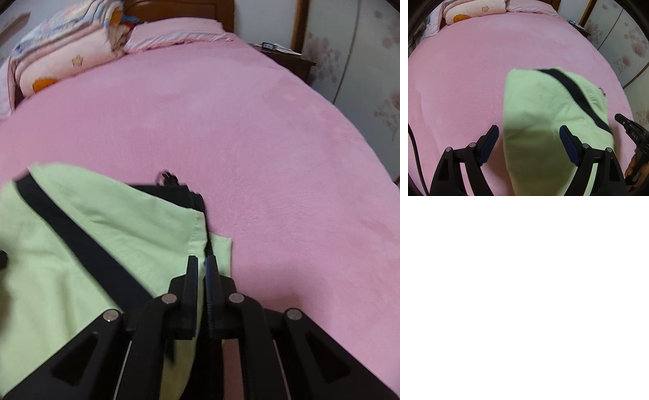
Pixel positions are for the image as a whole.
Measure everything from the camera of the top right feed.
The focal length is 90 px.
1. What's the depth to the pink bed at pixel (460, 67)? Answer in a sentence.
The estimated depth of the pink bed at pixel (460, 67) from the camera is 19.7 cm.
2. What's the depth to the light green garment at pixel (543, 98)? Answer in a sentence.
The estimated depth of the light green garment at pixel (543, 98) from the camera is 17.2 cm.
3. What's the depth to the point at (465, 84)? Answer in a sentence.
The estimated depth of the point at (465, 84) from the camera is 17.9 cm.
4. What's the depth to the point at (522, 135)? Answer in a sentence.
The estimated depth of the point at (522, 135) from the camera is 13.2 cm.
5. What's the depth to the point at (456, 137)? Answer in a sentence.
The estimated depth of the point at (456, 137) from the camera is 12.9 cm.
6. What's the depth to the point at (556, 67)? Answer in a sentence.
The estimated depth of the point at (556, 67) from the camera is 24.7 cm.
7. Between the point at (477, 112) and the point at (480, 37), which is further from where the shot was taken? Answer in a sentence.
When the point at (480, 37) and the point at (477, 112) are compared by camera distance, the farther is the point at (480, 37).
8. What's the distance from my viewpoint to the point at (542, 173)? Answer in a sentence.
The z-distance from the camera to the point at (542, 173) is 10.9 cm.
